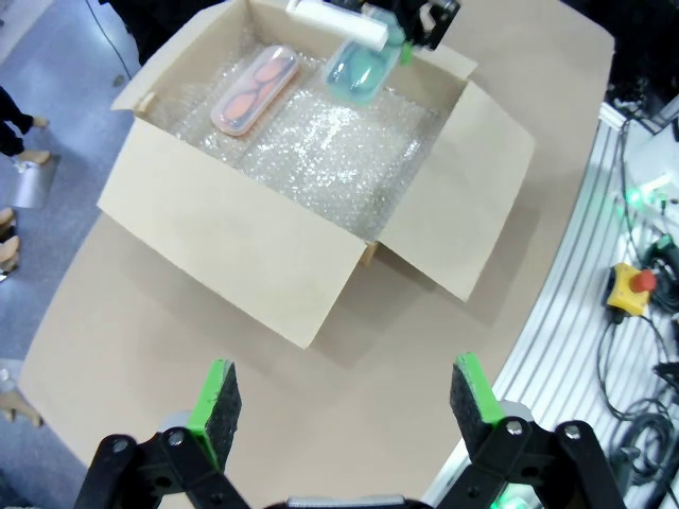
> Given 35 cm, is the bench at <139, 350> nearer the camera than that? (yes/no)
no
> Given 30 cm, is the pale pink case at <253, 91> nearer the camera than that? (yes/no)
no
> Given 30 cm, is the spot at pixel <59, 346> nearer the camera than that? (yes/no)
no
> Given 43 cm, is the spot at pixel <507, 85> nearer the camera than that? (yes/no)
no
> Given 20 cm, is the spot at pixel <312, 74> nearer the camera than that? (yes/no)
no
> Given 70 cm, is the spot at pixel <361, 160> nearer the camera than that? (yes/no)
yes
> Distance from camera to the bubble wrap at <317, 150>: does it exceed 90 cm? (yes/no)
no
> Is the spot at pixel <538, 241> less than 100 cm out from the lens? (yes/no)
yes
